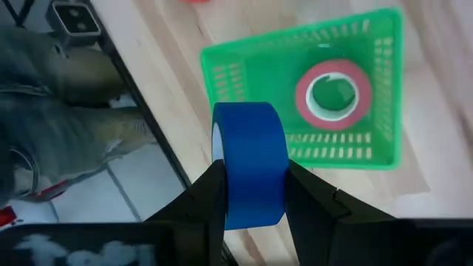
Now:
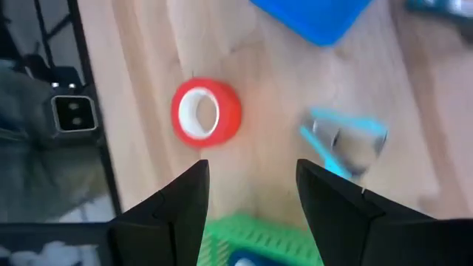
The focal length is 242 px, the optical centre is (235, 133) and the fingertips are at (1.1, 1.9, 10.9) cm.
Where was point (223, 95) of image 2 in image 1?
out of view
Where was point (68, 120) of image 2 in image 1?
[73, 25]
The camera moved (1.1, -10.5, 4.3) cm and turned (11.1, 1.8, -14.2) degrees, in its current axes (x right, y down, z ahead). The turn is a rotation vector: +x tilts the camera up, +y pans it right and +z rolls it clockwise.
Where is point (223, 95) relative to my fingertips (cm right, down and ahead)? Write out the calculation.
Same point in image 1: out of view, so can't triangulate
Depth: about 20.1 cm
Right of the camera = (x - centre x) * depth / focal length = (223 - 235) * 20.1 / 242 = -1.0 cm
Down from the camera = (y - centre y) * depth / focal length = (95 - 133) * 20.1 / 242 = -3.2 cm
From the fingertips = (right, down, depth) - fingertips = (-1.0, -3.2, 20.1) - (1.1, 1.9, 10.9) = (-2.1, -5.1, 9.2) cm
Between the fingers? no
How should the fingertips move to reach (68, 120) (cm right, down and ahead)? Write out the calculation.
Same point in image 1: (73, 25)
Lens distortion: small
Corrected for the turn = (73, 25) rotated by (-11.1, -1.8, 14.2) degrees = (99, 41)
Shift in y = 41 - 120 = -79 px
Pixels from centre = 41 - 133 = -92 px
Depth = (focal length * move down - pixels from centre * move ahead) / shift = (242 * (-10.5) - (-92) * 4.3) / (-79) = (-2541 - (-395.6)) / (-79) = -2145.4 / (-79) = 27.2 cm
Right of the camera: about -19.1 cm
Down from the camera: about -1.4 cm
From the fingertips = (right, down, depth) - fingertips = (-19.1, -1.4, 27.2) - (1.1, 1.9, 10.9) = (-20.2, -3.3, 16.3) cm
Between the fingers? no
